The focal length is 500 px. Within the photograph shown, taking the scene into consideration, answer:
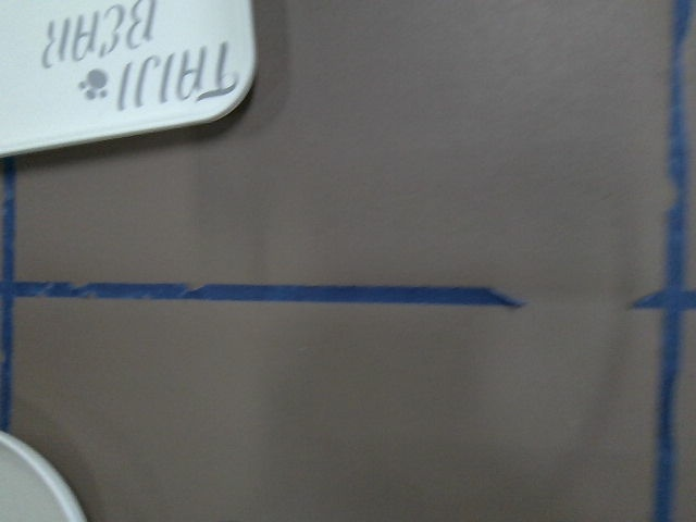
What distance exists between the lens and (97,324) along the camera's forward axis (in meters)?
0.314

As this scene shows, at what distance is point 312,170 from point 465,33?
0.364 feet

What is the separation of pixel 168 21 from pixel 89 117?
2.99 inches

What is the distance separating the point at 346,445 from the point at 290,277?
0.100m

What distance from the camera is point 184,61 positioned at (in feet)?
0.979

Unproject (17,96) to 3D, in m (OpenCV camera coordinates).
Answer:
(-0.210, -0.104, 0.318)

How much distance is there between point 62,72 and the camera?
313mm

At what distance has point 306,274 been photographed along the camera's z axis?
0.287m

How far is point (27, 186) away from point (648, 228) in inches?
14.40

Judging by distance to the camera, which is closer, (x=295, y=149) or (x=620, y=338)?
(x=620, y=338)

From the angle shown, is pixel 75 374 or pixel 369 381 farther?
pixel 75 374

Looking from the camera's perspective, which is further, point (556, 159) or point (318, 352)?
point (318, 352)

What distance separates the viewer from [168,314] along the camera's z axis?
305mm

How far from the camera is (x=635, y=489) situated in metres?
0.255

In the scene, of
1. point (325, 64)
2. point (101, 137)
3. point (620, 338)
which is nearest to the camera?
point (620, 338)

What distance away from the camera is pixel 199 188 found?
300mm

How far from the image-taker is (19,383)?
1.067 ft

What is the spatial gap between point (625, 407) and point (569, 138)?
0.461 feet

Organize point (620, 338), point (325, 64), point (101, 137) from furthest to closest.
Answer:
1. point (101, 137)
2. point (325, 64)
3. point (620, 338)

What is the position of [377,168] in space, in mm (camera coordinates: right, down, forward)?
(16, -51, 279)

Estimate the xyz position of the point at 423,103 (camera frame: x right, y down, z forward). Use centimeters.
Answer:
(4.0, -8.5, 27.5)

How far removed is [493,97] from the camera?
0.267 m

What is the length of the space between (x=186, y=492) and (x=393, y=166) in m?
0.229
